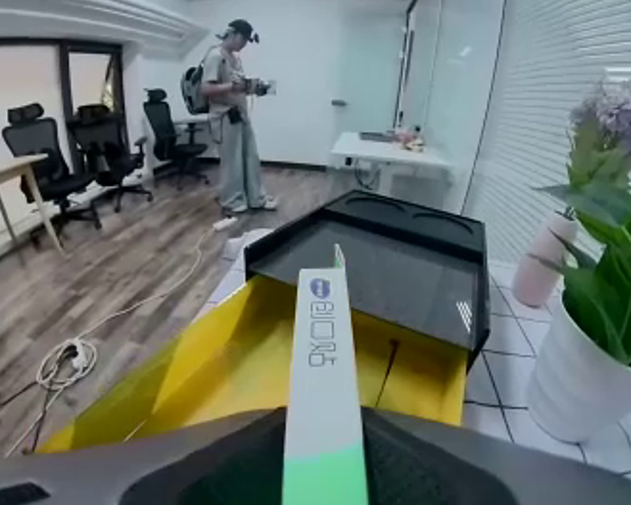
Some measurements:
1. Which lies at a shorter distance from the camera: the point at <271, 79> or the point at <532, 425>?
the point at <532, 425>
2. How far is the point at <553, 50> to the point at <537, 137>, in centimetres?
24.6 centimetres
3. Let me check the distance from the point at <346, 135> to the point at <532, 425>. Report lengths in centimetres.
217.8 centimetres
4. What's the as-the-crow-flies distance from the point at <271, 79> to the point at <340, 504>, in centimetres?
436.7 centimetres
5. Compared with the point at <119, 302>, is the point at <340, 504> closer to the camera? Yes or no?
yes
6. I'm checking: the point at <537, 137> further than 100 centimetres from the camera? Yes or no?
no
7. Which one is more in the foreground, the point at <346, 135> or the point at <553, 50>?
the point at <553, 50>
